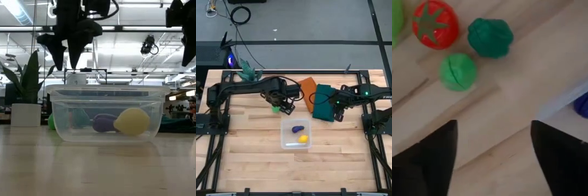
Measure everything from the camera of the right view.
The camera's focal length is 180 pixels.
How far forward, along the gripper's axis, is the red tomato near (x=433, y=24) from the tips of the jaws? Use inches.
4.3 in
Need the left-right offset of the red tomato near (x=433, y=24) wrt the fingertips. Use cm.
left 6.0 cm
